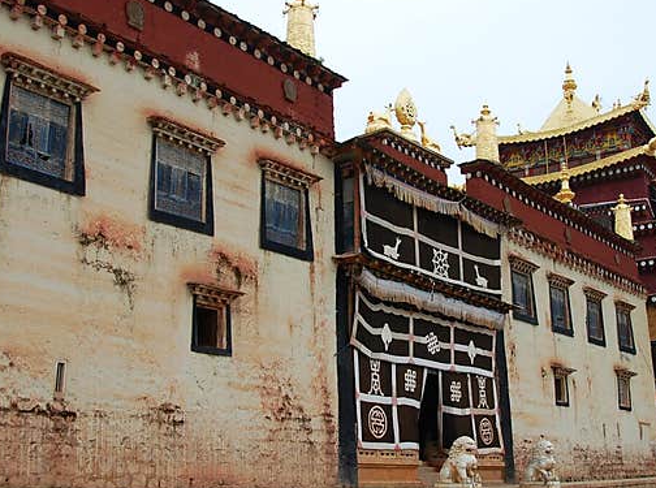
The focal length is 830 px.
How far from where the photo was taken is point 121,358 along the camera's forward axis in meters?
13.0

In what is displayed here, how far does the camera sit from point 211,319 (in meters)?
15.1

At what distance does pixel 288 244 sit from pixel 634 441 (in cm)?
1758

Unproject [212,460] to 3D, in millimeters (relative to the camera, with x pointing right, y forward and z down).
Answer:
(-1942, 14034, 3655)

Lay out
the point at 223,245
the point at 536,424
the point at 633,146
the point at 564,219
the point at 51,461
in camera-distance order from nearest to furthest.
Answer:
the point at 51,461
the point at 223,245
the point at 536,424
the point at 564,219
the point at 633,146

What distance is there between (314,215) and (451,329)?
5166mm

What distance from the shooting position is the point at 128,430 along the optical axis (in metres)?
12.8

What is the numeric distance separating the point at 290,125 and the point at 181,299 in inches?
196

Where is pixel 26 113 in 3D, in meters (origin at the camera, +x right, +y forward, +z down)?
(-4.47, 12.77, -1.93)

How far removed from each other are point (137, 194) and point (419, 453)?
10.2m

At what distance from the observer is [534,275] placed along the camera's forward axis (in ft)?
82.2

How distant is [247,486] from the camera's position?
1448cm

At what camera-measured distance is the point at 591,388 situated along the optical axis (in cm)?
2656

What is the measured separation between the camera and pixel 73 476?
469 inches

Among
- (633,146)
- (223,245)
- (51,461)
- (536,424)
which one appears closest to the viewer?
(51,461)

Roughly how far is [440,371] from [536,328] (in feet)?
19.0

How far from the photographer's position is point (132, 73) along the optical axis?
572 inches

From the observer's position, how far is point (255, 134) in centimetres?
1669

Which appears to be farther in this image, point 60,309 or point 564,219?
point 564,219

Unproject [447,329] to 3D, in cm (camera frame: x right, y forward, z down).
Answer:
(293, 2028, 212)

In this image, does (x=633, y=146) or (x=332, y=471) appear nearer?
(x=332, y=471)

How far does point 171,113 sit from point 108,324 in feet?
13.6

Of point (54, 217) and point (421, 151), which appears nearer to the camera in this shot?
point (54, 217)
